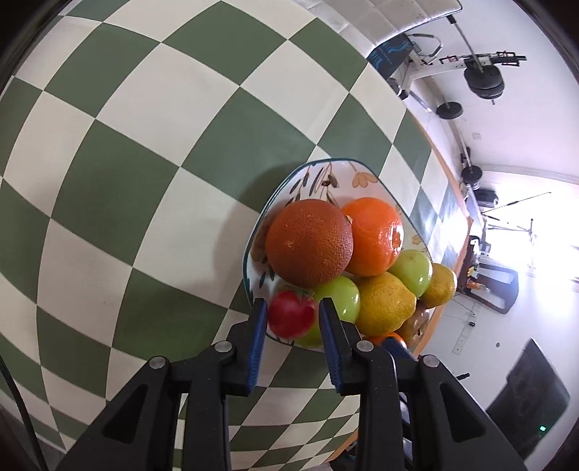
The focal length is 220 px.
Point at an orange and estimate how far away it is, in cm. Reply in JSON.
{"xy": [376, 224], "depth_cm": 14.7}
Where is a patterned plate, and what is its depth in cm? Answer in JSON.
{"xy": [336, 182], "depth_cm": 17.0}
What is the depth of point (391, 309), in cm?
16.3
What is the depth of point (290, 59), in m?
0.141
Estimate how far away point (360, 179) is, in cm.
17.4
